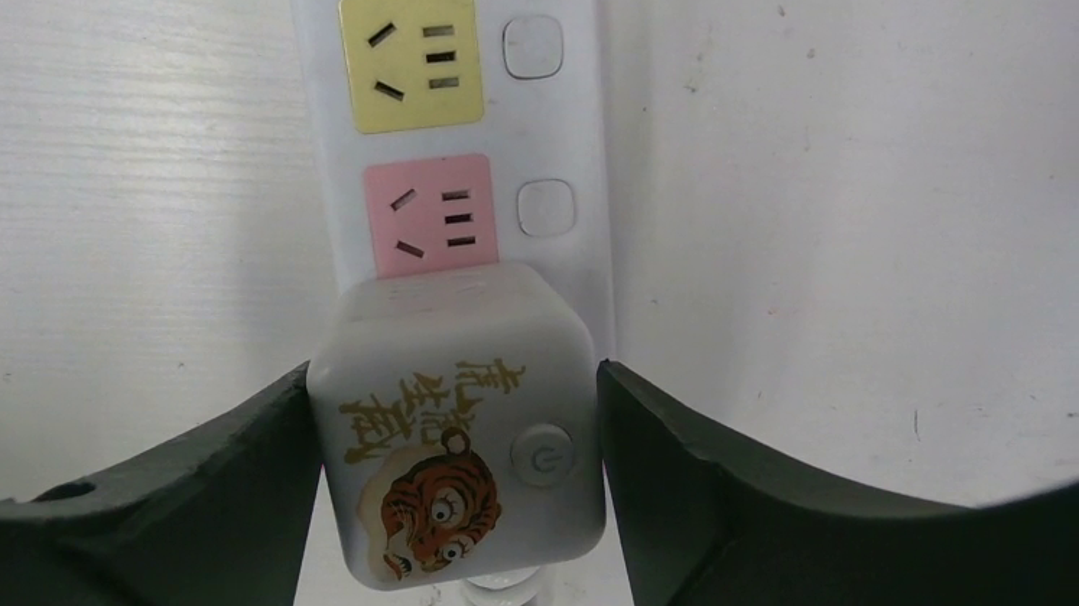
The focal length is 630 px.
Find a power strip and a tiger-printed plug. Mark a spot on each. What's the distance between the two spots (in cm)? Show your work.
Power strip: pixel (448, 35), depth ≈ 15.7 cm
Tiger-printed plug: pixel (452, 364), depth ≈ 11.7 cm
Difference in the image plane ≈ 7.9 cm
Depth difference = 15.7 - 11.7 = 4.0 cm
Distance = √(difference in the image plane² + depth difference²) = √(7.9² + 4.0²) = 8.9 cm
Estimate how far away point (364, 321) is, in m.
0.129
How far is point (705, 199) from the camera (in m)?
0.203
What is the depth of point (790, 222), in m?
0.208
